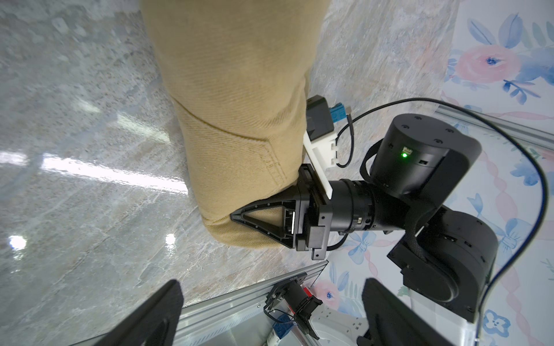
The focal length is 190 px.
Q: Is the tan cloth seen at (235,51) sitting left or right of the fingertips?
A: left
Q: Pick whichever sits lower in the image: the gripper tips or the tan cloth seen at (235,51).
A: the gripper tips
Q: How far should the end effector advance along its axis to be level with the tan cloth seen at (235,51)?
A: roughly 34 millimetres
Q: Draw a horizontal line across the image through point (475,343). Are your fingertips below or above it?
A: above
